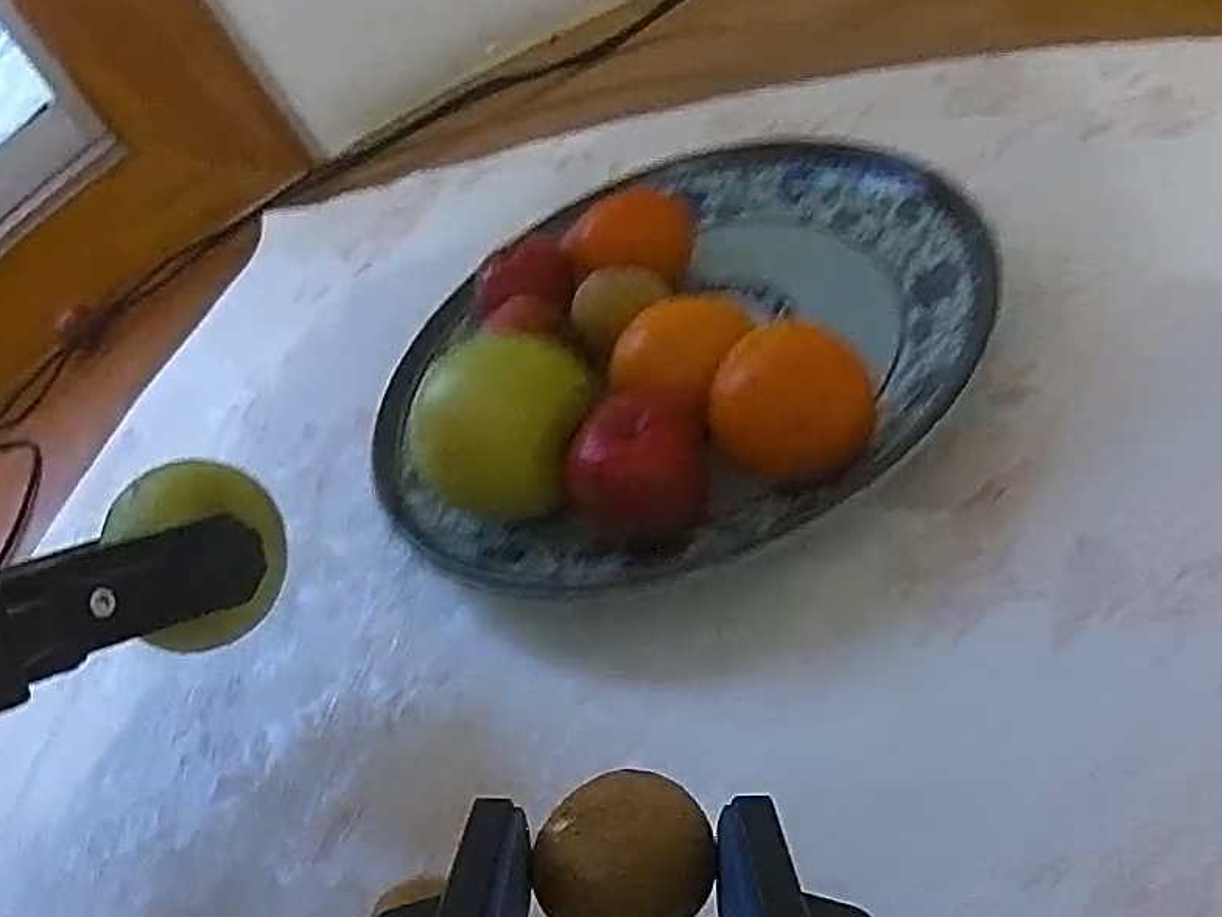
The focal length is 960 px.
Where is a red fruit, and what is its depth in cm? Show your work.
Pixel: (639, 480)
Opposite edges: (636, 393), (636, 542)
Apparent size = 542 − 393 = 149 px
True size ≈ 3.2 cm
Depth = focal length × true size ÷ apparent size = 960 × 3.2 ÷ 149 = 20.6 cm
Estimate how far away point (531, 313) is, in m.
0.25
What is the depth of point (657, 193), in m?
0.26
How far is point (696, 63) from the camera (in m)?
0.41
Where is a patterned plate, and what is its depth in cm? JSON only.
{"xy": [855, 240], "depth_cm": 25.4}
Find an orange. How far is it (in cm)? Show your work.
Pixel: (794, 394)
Opposite edges: (721, 367), (869, 441)
Apparent size = √((869 − 721)² + (441 − 367)²) = 165 px
True size ≈ 3.4 cm
Depth = focal length × true size ÷ apparent size = 960 × 3.4 ÷ 165 = 19.8 cm
